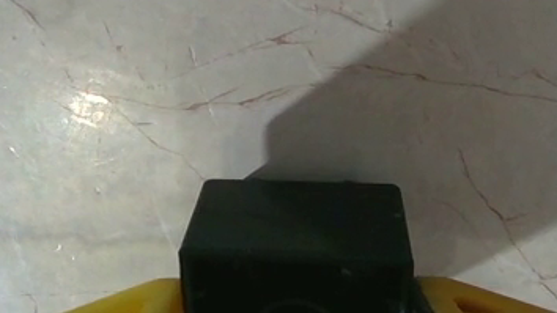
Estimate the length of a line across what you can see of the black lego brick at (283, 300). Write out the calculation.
Actual size: about 3.1 cm
Opposite edges: (182, 296), (410, 307)
Apparent size = sqrt((410 - 182)^2 + (307 - 296)^2) = 228 px
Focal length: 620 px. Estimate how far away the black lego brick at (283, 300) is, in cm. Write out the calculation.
Distance from the camera = focal length * actual size / apparent size = 620 * 3.1 / 228 = 8.4 cm
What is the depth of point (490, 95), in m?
0.10
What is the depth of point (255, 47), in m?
0.10
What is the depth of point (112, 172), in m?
0.11
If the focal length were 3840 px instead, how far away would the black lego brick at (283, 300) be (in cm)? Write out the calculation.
Distance from the camera = focal length * actual size / apparent size = 3840 * 3.1 / 228 = 52.2 cm
